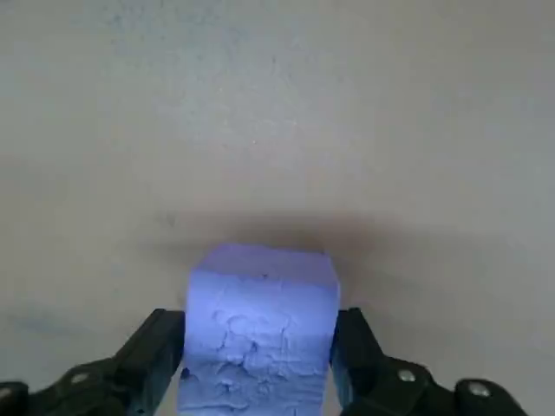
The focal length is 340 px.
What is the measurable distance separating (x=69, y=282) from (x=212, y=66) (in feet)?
0.48

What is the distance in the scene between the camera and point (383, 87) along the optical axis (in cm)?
17.3

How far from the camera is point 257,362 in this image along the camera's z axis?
122 millimetres

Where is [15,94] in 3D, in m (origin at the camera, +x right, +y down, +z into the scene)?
(-0.146, -0.065, 0.183)

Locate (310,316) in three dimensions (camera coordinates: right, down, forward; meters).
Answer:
(0.011, 0.037, 0.119)

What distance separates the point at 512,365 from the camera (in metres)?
0.18

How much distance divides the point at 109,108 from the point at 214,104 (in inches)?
2.28

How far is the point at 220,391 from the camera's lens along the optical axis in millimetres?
124

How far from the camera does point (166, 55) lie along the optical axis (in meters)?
0.18

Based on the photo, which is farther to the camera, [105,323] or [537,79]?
[105,323]

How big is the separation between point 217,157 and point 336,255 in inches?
3.28

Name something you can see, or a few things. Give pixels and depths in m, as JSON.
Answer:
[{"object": "purple cube", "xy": [261, 333], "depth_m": 0.120}]

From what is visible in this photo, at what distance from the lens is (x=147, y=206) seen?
0.607ft

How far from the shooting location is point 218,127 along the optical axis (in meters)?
0.18

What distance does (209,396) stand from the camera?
0.408 feet

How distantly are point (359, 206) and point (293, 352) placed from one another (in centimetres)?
8.8
